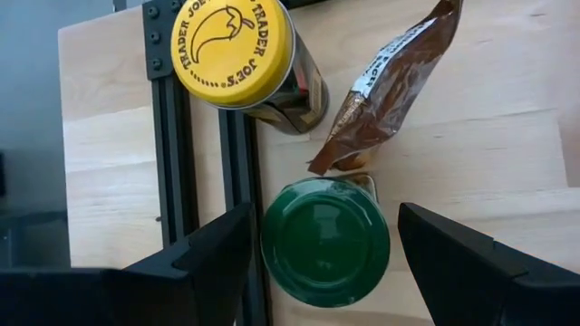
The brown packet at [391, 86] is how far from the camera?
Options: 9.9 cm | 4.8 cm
9.9 cm

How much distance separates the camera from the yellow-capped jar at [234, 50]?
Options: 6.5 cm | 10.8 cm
10.8 cm

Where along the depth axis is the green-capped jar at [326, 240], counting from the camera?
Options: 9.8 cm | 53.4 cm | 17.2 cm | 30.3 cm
9.8 cm

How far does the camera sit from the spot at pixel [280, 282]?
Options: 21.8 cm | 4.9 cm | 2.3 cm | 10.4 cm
10.4 cm

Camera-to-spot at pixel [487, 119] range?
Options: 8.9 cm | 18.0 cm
18.0 cm

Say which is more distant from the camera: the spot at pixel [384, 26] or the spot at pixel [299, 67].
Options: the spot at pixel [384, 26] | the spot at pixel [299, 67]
the spot at pixel [384, 26]

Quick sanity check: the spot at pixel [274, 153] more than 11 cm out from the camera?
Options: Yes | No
Yes

